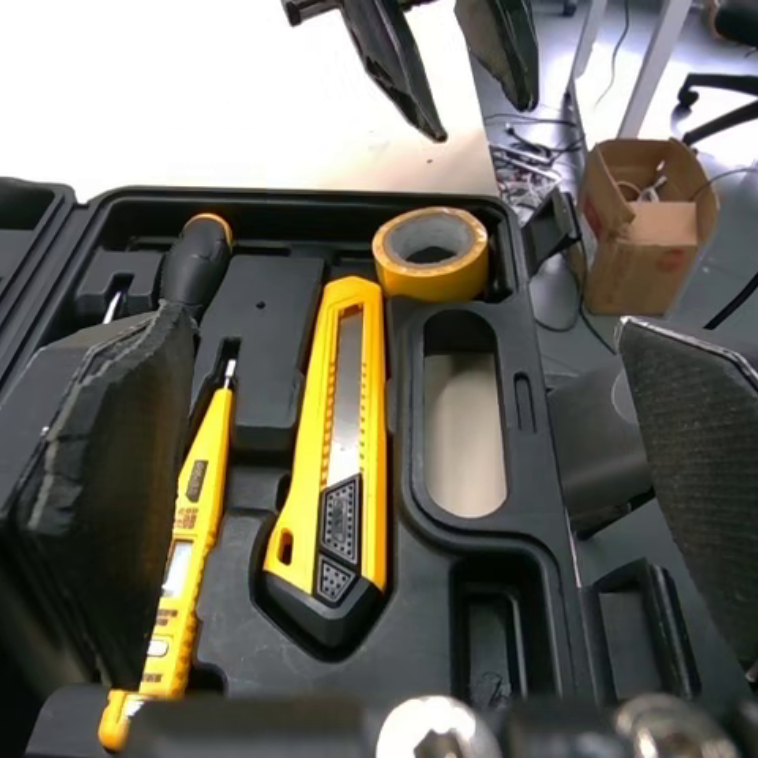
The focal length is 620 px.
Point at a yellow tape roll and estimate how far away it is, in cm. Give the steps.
Pixel: (428, 251)
Edge pixels: (373, 254), (487, 254)
Size in the image = 487 - 373 = 114 px
Actual size ~ 4.5 cm
Depth = focal length * actual size / size in the image = 620 * 4.5 / 114 = 24.5 cm
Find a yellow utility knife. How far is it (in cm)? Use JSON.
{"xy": [327, 553], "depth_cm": 18.0}
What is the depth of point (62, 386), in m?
0.06
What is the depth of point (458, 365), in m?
0.24
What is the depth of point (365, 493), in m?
0.19
